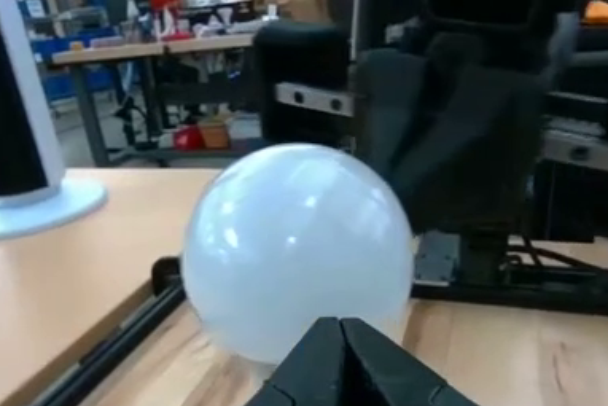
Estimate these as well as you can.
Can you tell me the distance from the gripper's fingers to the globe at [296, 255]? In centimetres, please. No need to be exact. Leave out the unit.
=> 2
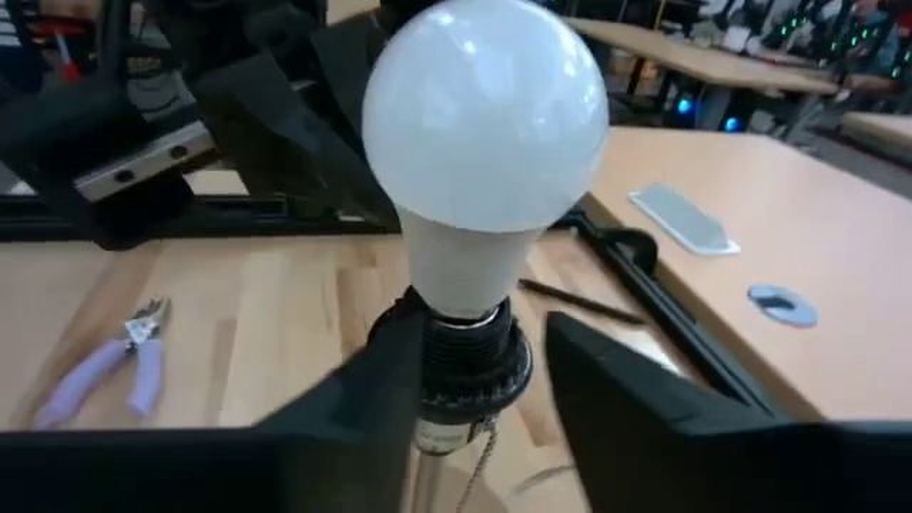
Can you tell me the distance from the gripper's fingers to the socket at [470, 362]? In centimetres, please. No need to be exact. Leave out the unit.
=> 3
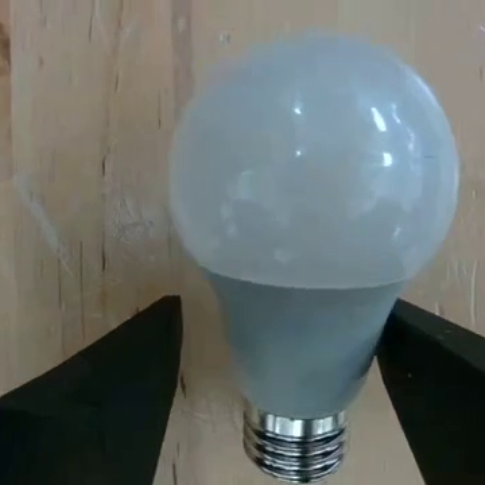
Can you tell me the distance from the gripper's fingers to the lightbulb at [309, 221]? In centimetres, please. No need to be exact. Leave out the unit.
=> 3
